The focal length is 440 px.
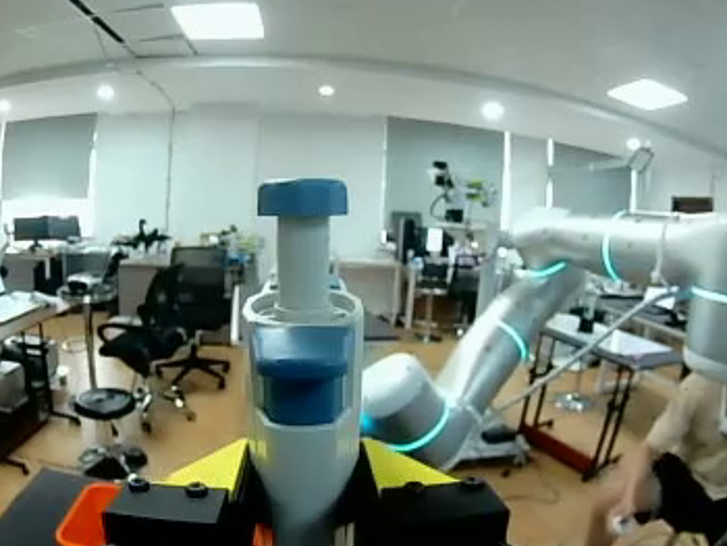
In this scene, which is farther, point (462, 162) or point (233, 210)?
point (462, 162)

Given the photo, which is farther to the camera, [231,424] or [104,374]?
[104,374]

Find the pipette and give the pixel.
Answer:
(302,447)

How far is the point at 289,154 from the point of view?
5.08m

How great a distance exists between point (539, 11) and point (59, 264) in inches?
210.43

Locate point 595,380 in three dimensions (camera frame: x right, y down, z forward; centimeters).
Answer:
(217.4, 97.3, 361.5)

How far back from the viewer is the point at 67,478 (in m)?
0.63

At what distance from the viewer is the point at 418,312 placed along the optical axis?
521.0 centimetres

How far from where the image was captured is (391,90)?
413.4cm

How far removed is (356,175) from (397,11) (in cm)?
281.6

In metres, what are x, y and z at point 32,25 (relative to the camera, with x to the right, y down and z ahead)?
(-2.274, -1.812, 2.104)

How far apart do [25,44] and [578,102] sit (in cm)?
507.6

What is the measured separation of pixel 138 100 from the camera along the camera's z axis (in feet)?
13.97

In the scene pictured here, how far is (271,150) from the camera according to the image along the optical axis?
502.8 centimetres

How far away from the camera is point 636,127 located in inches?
163.95

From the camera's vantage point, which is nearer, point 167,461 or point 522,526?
point 522,526

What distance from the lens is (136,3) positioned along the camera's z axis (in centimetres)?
218.8

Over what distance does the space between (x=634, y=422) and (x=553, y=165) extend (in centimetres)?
404.4
